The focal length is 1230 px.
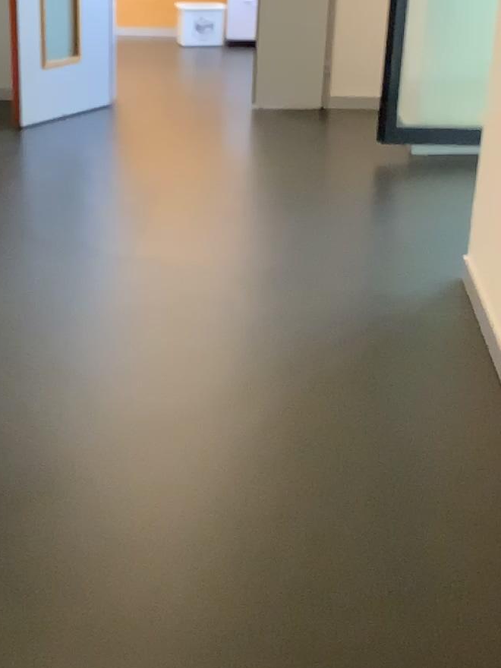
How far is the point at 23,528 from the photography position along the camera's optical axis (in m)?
2.74

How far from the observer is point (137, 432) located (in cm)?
323

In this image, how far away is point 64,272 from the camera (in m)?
4.43

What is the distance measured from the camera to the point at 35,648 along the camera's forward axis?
2.32 meters

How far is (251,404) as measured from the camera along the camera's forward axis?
3.42 meters

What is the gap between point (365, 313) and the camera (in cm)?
413

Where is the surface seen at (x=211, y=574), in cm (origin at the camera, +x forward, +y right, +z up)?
(260, -8, -51)

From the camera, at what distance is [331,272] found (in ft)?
14.8

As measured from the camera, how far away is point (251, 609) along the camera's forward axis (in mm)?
2490

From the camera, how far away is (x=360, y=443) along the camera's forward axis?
3.22m
